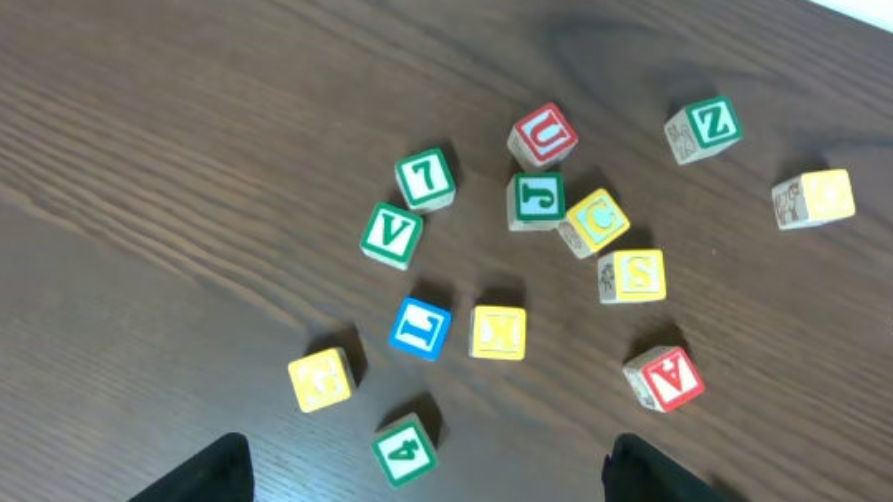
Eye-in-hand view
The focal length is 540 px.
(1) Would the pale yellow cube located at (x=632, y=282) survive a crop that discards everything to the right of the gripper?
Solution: no
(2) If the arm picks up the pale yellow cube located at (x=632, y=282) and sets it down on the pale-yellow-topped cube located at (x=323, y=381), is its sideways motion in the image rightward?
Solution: no
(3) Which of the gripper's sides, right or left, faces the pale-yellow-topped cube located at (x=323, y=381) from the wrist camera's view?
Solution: left
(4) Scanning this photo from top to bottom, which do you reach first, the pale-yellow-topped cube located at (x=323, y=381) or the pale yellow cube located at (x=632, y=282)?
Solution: the pale yellow cube
